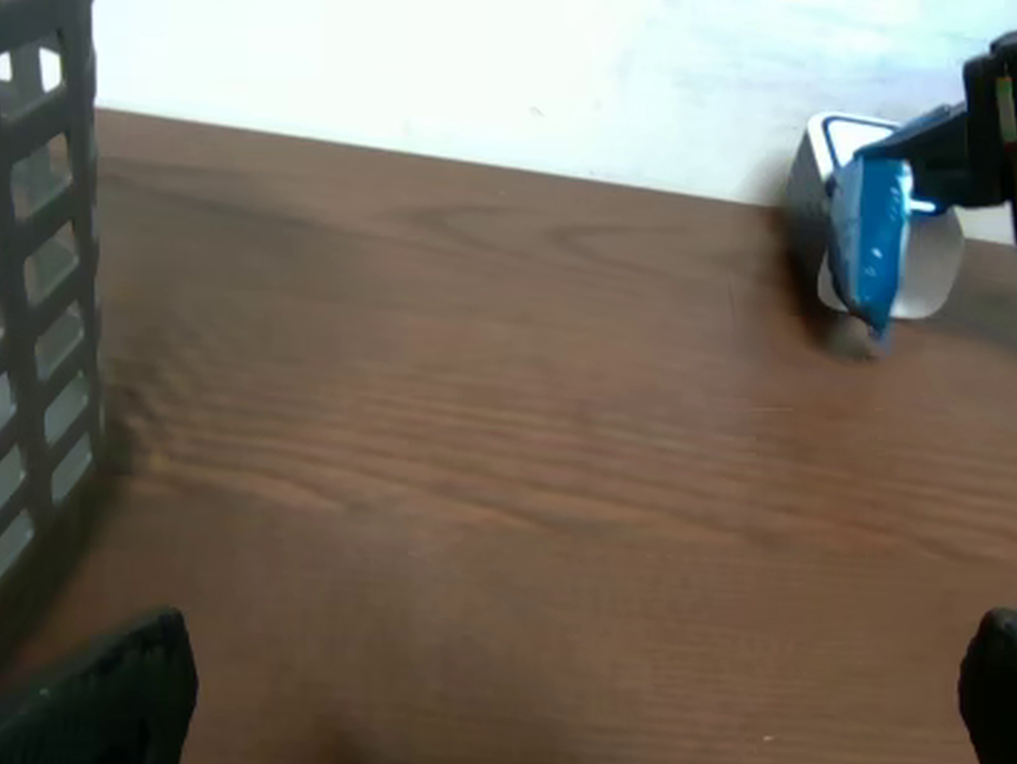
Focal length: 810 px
Suppose the blue packet at x=874, y=182 gets flicked horizontally so it leaves the picture as soon as possible. Does it go right or left?
A) left B) right
B)

For someone facing the lens head-on, which arm, left or right, could reach the blue packet at x=874, y=182 without crossing their body?
A) left B) right
A)

